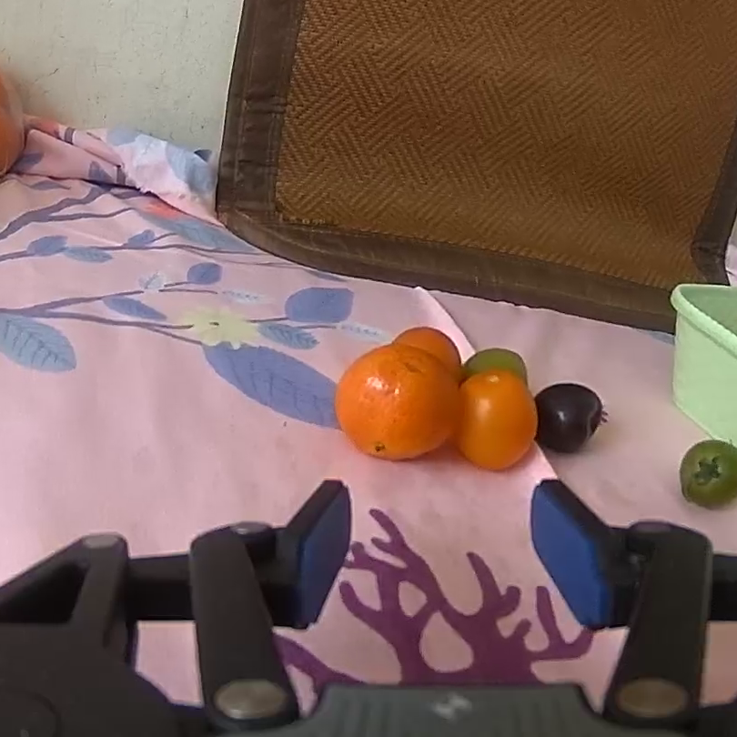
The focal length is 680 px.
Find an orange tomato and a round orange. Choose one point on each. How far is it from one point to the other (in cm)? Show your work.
Orange tomato: at (497, 429), depth ≈ 22.8 cm
Round orange: at (396, 400), depth ≈ 20.9 cm
Gap across the image ≈ 3.4 cm
Depth gap = 22.8 - 20.9 = 1.9 cm
Total distance = √(gap across the image² + depth gap²) = √(3.4² + 1.9²) = 3.9 cm
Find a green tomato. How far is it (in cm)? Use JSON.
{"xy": [714, 469], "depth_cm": 24.9}
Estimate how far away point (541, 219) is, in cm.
47.8
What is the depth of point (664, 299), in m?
0.466
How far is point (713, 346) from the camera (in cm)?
30.2
